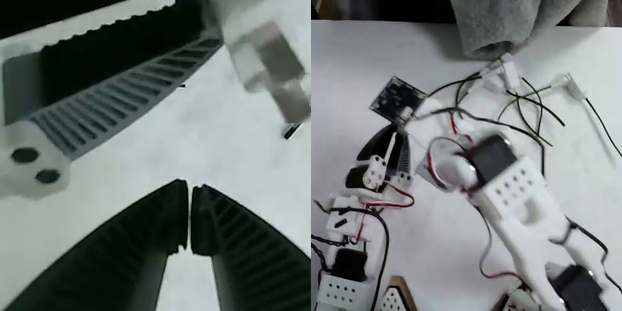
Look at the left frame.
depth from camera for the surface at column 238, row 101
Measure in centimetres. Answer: 28.6 centimetres
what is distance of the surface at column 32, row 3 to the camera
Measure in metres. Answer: 0.099 metres
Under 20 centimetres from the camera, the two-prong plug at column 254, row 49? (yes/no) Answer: yes
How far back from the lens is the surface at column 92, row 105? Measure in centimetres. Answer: 12.7 centimetres
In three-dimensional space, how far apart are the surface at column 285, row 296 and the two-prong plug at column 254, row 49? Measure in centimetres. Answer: 5.5 centimetres
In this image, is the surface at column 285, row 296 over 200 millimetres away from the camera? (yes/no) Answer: no
